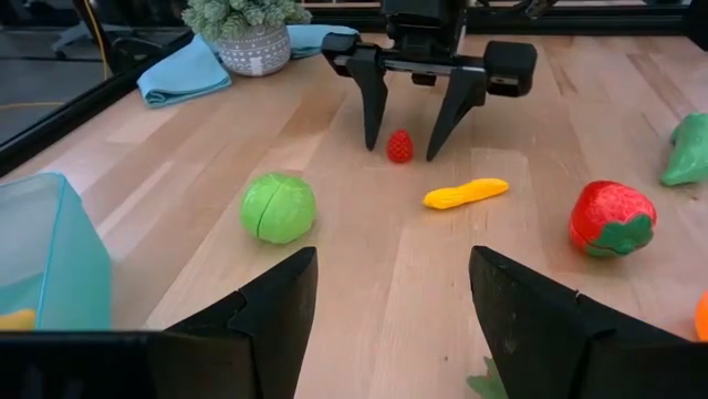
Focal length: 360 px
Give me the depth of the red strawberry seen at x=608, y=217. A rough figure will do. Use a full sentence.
Measured from the camera, the red strawberry seen at x=608, y=217 is 202 mm away.
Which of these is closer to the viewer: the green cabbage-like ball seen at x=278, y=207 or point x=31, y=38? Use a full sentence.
Between point x=31, y=38 and the green cabbage-like ball seen at x=278, y=207, the nearer to the camera turns out to be the green cabbage-like ball seen at x=278, y=207.
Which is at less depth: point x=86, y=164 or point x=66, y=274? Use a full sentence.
Between point x=86, y=164 and point x=66, y=274, the one more in the foreground is point x=66, y=274.
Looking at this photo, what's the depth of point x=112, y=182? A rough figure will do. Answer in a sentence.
The distance from the camera to point x=112, y=182 comes out to 321 mm.
